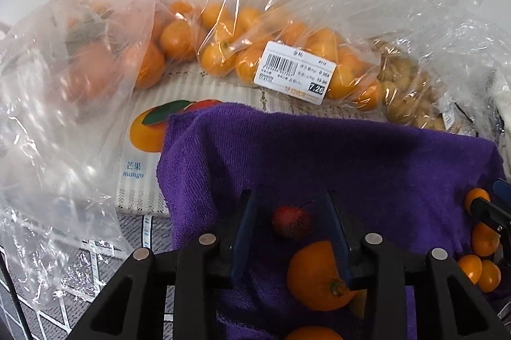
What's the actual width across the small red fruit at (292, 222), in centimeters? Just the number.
2.3
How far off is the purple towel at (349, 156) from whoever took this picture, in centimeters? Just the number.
15.3
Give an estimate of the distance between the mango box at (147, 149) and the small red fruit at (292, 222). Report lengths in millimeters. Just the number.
110
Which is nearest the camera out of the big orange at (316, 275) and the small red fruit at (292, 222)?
big orange
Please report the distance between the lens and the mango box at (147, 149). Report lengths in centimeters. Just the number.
13.6
